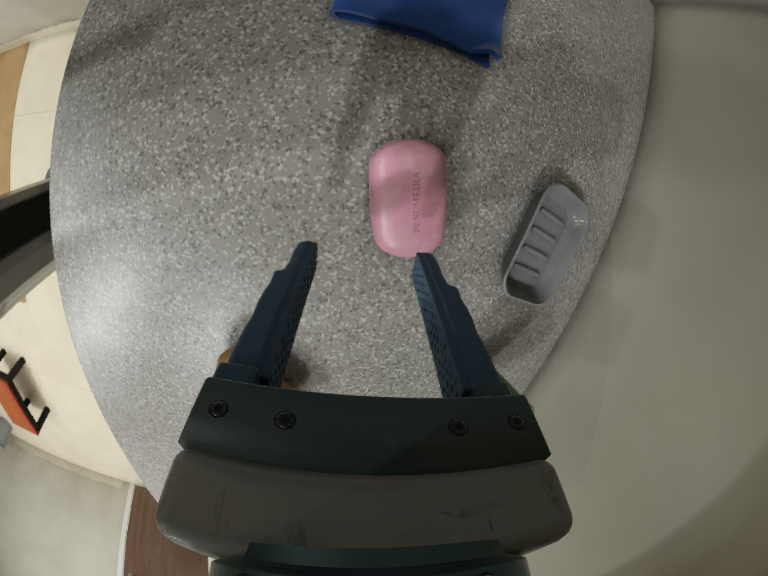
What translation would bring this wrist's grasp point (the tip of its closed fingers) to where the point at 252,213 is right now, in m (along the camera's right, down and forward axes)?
(-0.084, -0.037, 0.024)

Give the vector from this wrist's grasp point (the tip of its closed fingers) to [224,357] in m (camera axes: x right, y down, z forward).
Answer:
(-0.120, 0.073, 0.041)

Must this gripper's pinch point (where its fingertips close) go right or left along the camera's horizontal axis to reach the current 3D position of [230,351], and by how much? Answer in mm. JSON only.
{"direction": "left", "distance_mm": 115}

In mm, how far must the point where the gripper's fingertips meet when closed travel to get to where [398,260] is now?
79

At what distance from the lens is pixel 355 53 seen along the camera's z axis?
15.6cm

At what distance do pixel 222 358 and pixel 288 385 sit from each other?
6.9 cm

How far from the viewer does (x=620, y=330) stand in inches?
11.23

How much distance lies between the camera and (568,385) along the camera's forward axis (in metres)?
0.346

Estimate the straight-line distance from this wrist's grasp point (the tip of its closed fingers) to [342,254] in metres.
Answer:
0.064

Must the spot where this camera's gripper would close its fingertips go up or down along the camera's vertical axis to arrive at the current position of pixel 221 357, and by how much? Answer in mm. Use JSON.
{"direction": "down", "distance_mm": 74}

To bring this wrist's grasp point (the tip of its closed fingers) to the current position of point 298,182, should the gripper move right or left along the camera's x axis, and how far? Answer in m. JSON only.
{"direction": "left", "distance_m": 0.050}

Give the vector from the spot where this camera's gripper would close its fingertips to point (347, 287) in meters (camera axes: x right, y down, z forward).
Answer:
(-0.020, 0.016, 0.074)

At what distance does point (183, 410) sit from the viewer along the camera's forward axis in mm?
253

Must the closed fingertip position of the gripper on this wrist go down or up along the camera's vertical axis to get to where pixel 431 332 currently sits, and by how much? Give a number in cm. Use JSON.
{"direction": "down", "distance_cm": 3.5}

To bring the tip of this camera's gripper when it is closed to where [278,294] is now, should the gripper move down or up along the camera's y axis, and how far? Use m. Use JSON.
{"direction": "down", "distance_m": 0.019}

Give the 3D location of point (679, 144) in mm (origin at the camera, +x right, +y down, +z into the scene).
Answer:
(376, -183, 198)

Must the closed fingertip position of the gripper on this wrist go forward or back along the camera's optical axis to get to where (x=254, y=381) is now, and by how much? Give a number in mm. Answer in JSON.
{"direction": "back", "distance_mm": 97}

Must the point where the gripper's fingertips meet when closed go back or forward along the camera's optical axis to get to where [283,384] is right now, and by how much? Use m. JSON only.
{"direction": "forward", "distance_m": 0.075}
